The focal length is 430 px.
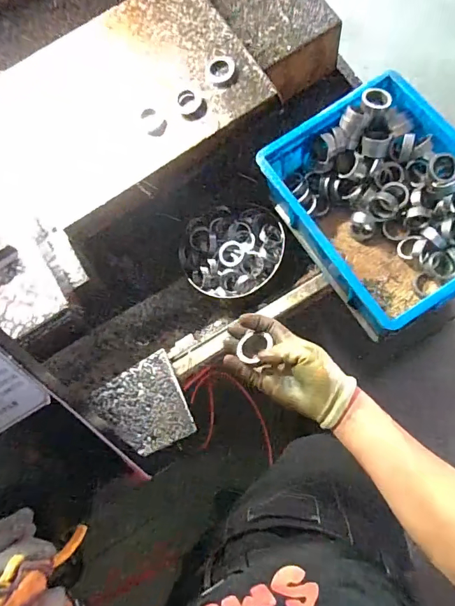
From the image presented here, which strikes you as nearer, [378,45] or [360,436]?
[360,436]

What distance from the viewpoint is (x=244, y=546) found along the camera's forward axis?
470 mm

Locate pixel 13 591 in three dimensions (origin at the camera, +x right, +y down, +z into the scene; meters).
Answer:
(-0.154, 0.209, 0.324)

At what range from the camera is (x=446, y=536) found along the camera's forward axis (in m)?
0.38

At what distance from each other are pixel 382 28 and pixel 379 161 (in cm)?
121.3

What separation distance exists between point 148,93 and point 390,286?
0.52 meters

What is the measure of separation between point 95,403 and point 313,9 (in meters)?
0.78

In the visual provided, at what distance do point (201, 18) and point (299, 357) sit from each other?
60.8 centimetres

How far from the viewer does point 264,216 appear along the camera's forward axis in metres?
0.80

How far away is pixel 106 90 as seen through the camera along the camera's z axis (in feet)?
2.46

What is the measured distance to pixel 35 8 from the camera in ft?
3.41

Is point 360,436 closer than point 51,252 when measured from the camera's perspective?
Yes

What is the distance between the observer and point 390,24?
1.54 metres

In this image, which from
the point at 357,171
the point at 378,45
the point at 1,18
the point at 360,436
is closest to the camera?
the point at 360,436

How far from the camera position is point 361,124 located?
662mm

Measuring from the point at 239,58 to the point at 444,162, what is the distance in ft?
1.20

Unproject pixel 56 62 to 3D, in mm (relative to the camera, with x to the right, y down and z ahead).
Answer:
(-287, -409, 748)

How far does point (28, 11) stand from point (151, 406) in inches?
38.45

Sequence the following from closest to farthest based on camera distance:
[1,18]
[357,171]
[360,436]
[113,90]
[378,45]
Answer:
[360,436] → [357,171] → [113,90] → [1,18] → [378,45]

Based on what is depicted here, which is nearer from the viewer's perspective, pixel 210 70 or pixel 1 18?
pixel 210 70

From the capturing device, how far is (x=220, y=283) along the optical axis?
0.79 meters

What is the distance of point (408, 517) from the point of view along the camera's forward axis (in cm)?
40.8

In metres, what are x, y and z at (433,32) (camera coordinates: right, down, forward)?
(0.754, -0.985, 1.524)
